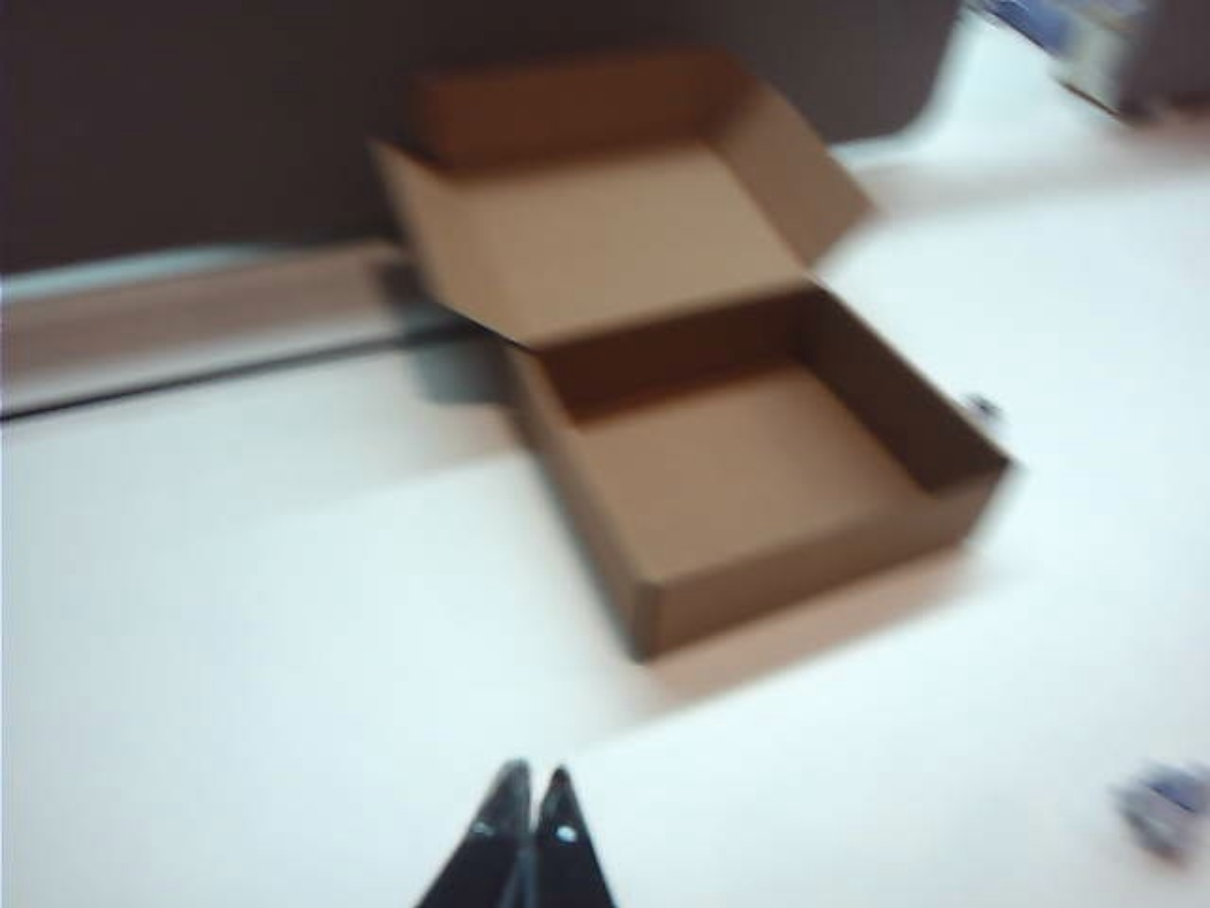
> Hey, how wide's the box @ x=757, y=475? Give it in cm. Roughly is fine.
About 26 cm
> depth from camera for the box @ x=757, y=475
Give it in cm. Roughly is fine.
About 50 cm
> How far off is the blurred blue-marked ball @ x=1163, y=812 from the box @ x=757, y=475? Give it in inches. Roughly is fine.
About 10 in
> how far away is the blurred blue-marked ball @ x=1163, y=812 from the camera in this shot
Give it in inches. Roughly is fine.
About 14 in
